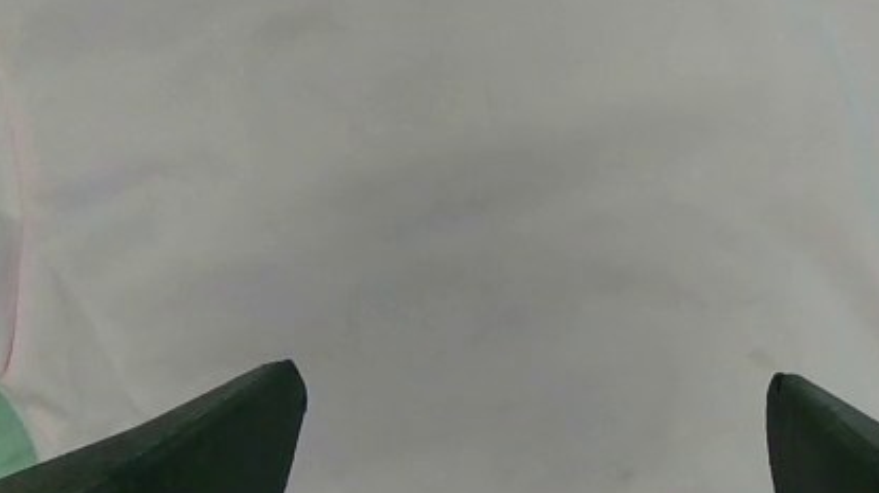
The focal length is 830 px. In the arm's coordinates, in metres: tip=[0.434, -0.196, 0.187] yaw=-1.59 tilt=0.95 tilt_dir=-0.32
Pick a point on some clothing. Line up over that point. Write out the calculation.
Clothing: at (553, 140)
Going straight down, the gripper lands at: (373, 338)
Offset right in the picture ~ 0.068 m
Offset up in the picture ~ 0.076 m
Picture right, in the arm's axes = (cos(yaw), sin(yaw)) = (cos(-1.59), sin(-1.59)) = (-0.019, -1.000)
Picture up, in the arm's axes = (-sin(yaw), cos(yaw)) = (1.000, -0.019)
Move = offset right * picture right + offset up * picture up = 0.068 * (-0.019, -1.000) + 0.076 * (1.000, -0.019) = (0.075, -0.069) m
Goal = tip + move = (0.434, -0.196) + (0.075, -0.069) = (0.509, -0.265) m
Length of the move = sqrt(0.075**2 + (-0.069)**2) = 0.102 m
Lined up before moving (within 0.02 m)? 0.102 >= 0.02, so no
